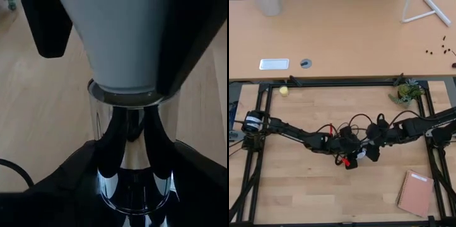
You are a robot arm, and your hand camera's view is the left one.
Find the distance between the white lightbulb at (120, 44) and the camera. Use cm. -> 6.6 cm
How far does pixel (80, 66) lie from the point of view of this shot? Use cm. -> 27.3 cm
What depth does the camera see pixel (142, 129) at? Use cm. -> 8.2 cm
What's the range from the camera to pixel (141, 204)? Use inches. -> 3.8 in
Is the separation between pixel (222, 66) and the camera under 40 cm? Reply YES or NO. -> YES
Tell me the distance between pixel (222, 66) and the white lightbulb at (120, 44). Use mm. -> 214 mm
